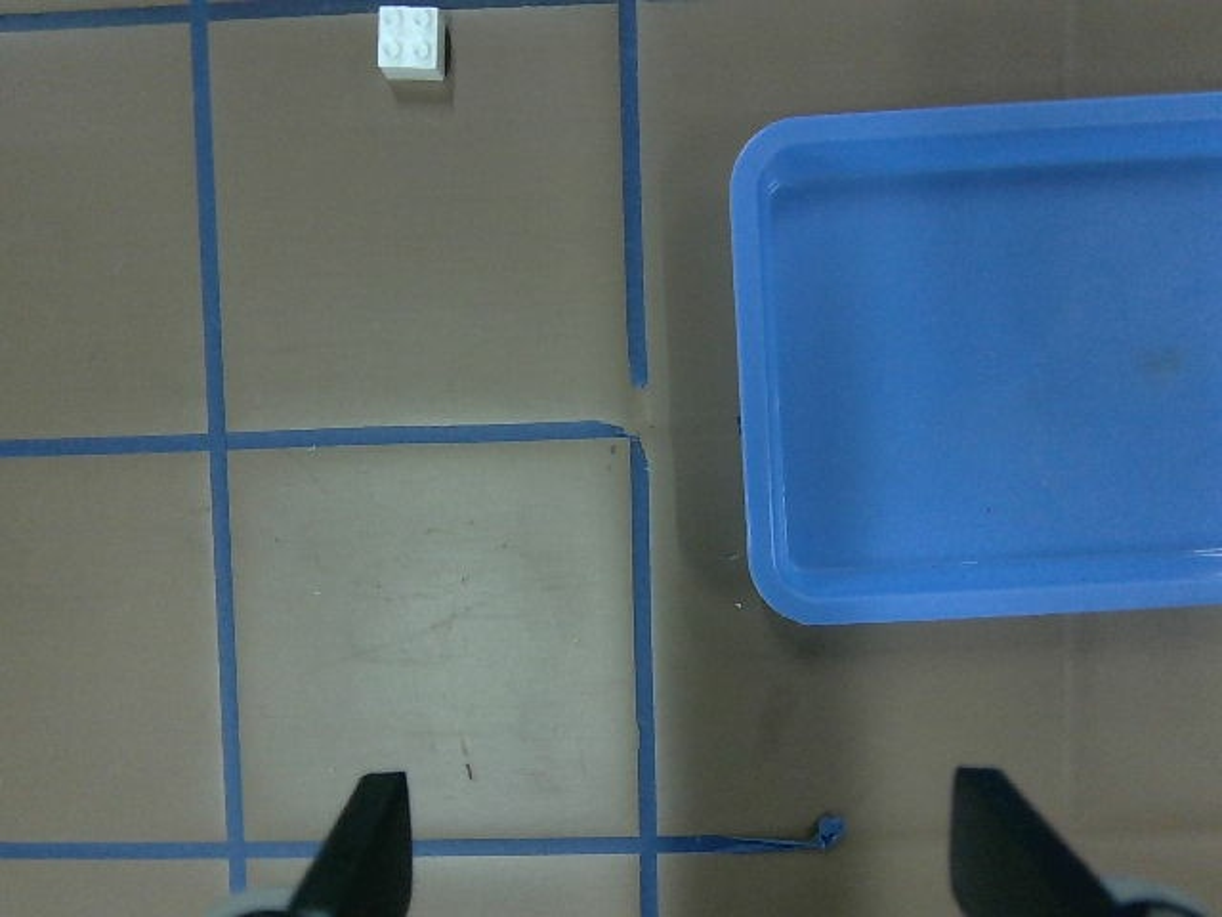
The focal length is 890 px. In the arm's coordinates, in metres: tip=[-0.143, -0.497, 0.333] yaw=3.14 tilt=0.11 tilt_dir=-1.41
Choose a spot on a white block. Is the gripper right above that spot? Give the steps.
White block: at (409, 29)
Where the gripper would land: (655, 560)
Error right in the image ≈ -0.126 m
Error up in the image ≈ 0.292 m
Image right, in the arm's axes = (cos(yaw), sin(yaw)) = (cos(3.14), sin(3.14)) = (-1.000, 0.002)
Image up, in the arm's axes = (-sin(yaw), cos(yaw)) = (-0.002, -1.000)
Move = error right × image right + error up × image up = -0.126 × (-1.000, 0.002) + 0.292 × (-0.002, -1.000) = (0.125, -0.292) m
Target = tip + move = (-0.143, -0.497) + (0.125, -0.292) = (-0.018, -0.789) m
Distance to move = √(0.125² + (-0.292)²) = 0.318 m
Lined up (within 0.02 m)? 0.318 ≥ 0.02, so no
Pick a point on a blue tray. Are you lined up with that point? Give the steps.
Blue tray: at (978, 291)
Where the gripper would land: (655, 560)
Error right in the image ≈ 0.182 m
Error up in the image ≈ 0.147 m
Image right, in the arm's axes = (cos(yaw), sin(yaw)) = (cos(3.14), sin(3.14)) = (-1.000, 0.002)
Image up, in the arm's axes = (-sin(yaw), cos(yaw)) = (-0.002, -1.000)
Move = error right × image right + error up × image up = 0.182 × (-1.000, 0.002) + 0.147 × (-0.002, -1.000) = (-0.182, -0.147) m
Target = tip + move = (-0.143, -0.497) + (-0.182, -0.147) = (-0.325, -0.644) m
Distance to move = √((-0.182)² + (-0.147)²) = 0.234 m
Lined up (within 0.02 m)? 0.234 ≥ 0.02, so no
